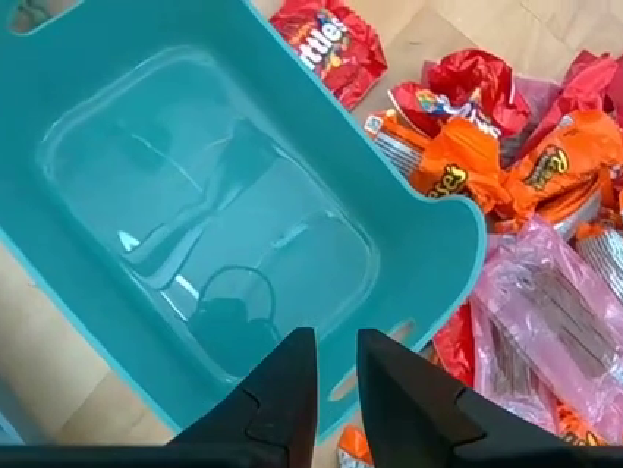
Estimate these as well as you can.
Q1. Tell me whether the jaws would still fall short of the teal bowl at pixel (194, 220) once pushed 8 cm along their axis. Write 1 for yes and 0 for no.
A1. 1

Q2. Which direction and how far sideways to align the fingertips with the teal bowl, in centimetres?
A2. Left by 6.6 cm

